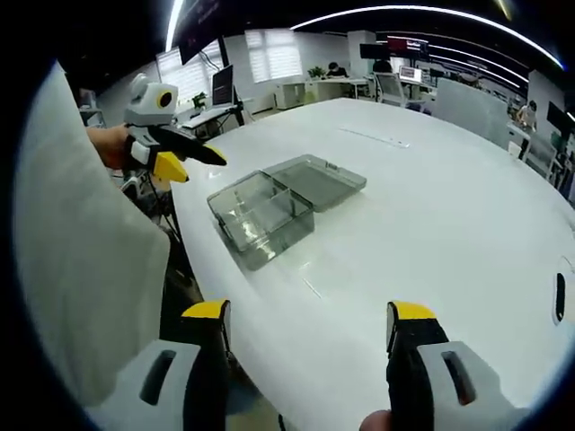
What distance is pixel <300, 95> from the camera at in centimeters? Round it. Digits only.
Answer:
392
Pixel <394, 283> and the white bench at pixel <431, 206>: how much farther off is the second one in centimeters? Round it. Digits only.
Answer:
8
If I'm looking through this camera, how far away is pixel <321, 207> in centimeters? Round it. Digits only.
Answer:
26
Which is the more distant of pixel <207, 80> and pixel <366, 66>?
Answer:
pixel <366, 66>
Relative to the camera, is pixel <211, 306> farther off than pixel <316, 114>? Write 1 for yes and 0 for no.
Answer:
0
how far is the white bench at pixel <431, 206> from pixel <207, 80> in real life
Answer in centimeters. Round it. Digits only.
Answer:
475
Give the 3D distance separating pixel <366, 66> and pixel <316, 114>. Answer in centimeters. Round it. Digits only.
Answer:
475
